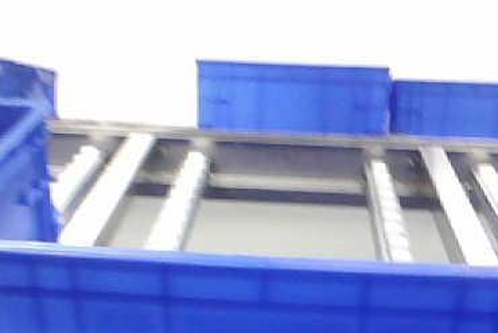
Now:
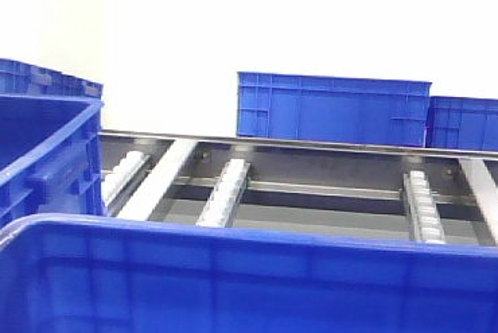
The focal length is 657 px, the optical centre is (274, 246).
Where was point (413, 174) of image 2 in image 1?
[375, 167]
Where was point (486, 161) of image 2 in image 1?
[447, 151]
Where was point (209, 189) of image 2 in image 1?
[168, 187]
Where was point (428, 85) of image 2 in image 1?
[387, 71]
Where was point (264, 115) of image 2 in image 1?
[224, 104]
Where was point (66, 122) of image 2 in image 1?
[11, 131]
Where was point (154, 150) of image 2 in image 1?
[109, 147]
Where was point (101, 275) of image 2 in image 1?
[48, 303]
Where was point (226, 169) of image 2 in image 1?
[186, 165]
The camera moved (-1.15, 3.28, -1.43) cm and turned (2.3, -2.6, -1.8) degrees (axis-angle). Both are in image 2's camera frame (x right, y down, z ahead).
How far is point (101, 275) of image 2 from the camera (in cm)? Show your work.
Match in image 1: (48, 303)
Lens distortion: small
Without the rotation = (48, 303) rotated by (-2.3, 2.6, 1.8) degrees = (78, 322)
Parallax in y = 322 - 275 = 47 px
Pixels from centre = 322 - 246 = 76 px
Depth = (focal length * move down - pixels from centre * move ahead) / parallax = (657 * 3.28 - 76 * (-1.43)) / 47 = (2154.96 - (-108.68)) / 47 = 2263.64 / 47 = 48.2 cm
